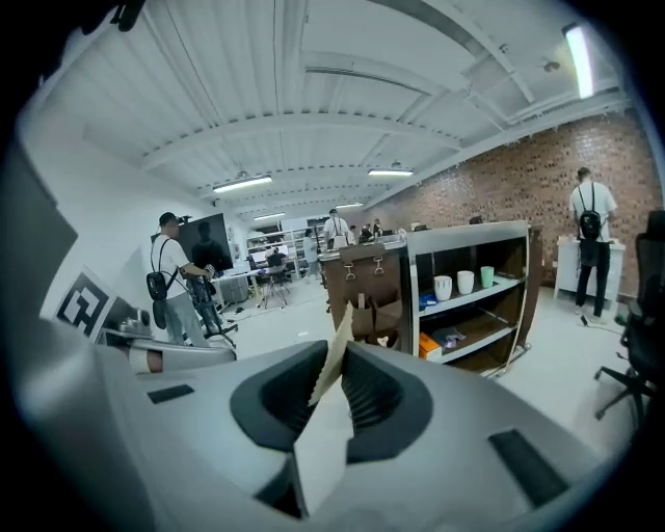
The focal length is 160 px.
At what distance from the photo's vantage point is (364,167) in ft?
11.359

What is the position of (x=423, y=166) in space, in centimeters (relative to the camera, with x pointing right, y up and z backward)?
(216.6, 237.8, -315.4)

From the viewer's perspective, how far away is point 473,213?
7.468 ft

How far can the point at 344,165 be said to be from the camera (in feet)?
10.893

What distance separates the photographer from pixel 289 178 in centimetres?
322.3

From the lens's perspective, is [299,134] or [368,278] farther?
[299,134]

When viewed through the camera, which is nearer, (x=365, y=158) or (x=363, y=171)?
(x=365, y=158)

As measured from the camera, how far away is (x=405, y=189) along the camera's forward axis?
3898 millimetres

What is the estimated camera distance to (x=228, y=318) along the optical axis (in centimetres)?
265.4

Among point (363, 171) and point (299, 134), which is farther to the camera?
point (363, 171)

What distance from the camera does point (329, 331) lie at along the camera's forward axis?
1931 millimetres

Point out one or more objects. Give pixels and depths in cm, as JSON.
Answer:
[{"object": "pockets", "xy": [367, 311], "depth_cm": 49.7}]

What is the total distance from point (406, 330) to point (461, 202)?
10.726 ft

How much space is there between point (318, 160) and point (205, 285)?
308.2 cm

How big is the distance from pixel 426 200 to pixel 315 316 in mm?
3574

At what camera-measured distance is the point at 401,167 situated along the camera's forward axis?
320.3 centimetres

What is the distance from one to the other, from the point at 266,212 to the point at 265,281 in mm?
1958

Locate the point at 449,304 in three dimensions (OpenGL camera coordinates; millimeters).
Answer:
(476, -168, -554)
